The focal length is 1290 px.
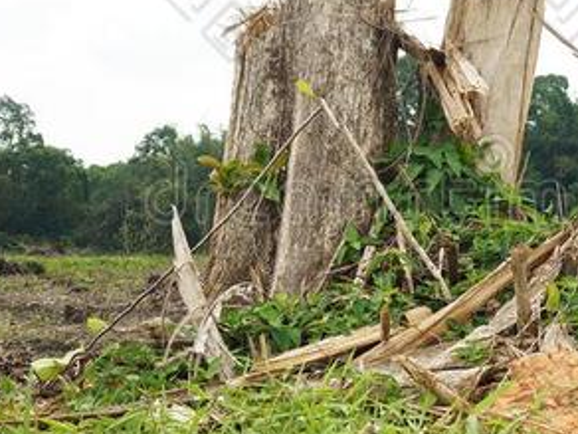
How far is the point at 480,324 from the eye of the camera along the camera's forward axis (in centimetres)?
529

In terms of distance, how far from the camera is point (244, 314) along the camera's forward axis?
233 inches

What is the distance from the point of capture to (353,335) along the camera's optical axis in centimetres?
535

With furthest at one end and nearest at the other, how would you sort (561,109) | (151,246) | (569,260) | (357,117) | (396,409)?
(151,246) → (561,109) → (357,117) → (569,260) → (396,409)

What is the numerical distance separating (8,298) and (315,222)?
13317mm

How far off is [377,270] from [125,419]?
2033 mm

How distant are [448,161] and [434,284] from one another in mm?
868

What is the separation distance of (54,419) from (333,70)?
8.80 feet

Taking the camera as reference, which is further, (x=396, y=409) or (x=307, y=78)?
(x=307, y=78)

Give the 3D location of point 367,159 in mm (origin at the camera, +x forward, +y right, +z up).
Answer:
(6344, 386, 284)

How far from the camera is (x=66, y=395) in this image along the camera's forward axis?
5627mm

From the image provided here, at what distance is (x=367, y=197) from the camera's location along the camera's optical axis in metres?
6.40

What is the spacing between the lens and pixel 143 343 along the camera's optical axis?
605 centimetres

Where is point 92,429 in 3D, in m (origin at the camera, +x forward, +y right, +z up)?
(4.52, -0.68, -0.73)

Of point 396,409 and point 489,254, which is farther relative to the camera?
point 489,254

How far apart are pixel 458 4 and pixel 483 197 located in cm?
118

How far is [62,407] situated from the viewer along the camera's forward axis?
17.7 feet

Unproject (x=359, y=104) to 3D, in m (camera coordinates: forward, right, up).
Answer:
(6.54, 0.36, 0.58)

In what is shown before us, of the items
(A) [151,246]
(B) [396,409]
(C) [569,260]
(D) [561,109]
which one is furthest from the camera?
(A) [151,246]

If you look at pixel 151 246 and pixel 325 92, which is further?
pixel 151 246

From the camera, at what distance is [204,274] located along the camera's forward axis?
687 cm

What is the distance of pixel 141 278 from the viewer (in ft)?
82.0

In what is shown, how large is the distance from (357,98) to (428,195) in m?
0.67
